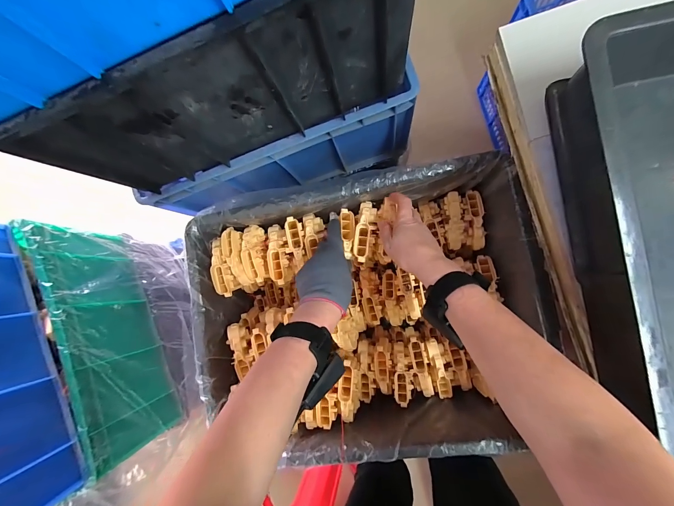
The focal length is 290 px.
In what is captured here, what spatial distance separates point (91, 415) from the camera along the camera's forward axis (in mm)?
516

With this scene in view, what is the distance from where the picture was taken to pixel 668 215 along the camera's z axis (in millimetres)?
315

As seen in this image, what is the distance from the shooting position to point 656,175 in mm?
314

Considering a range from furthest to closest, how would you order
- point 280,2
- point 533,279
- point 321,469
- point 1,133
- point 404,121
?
point 321,469
point 404,121
point 533,279
point 1,133
point 280,2

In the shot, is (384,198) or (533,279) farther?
(384,198)

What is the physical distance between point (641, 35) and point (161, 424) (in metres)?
0.99

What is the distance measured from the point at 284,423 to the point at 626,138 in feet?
1.54

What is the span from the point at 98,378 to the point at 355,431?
482 mm

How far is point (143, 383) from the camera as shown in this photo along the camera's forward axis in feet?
2.00

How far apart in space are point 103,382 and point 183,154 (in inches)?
18.01

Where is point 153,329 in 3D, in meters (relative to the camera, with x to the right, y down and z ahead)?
(-0.455, 0.188, 0.717)

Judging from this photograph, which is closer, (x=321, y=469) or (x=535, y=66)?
(x=535, y=66)

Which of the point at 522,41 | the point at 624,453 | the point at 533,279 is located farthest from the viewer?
the point at 533,279

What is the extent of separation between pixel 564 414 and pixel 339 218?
1.136ft

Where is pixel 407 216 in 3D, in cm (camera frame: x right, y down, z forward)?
(10.1, -5.3, 41.6)

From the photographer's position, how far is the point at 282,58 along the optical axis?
12.71 inches

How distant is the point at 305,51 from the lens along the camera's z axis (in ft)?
1.07

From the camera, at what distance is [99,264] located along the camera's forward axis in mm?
591

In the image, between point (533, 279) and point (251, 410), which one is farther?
point (533, 279)

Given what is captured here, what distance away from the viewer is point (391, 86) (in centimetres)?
43.2

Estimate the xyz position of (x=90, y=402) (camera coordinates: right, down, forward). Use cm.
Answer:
(-44.2, 26.8, 51.9)

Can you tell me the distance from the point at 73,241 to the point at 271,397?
0.60 metres

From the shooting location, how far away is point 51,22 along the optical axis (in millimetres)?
225
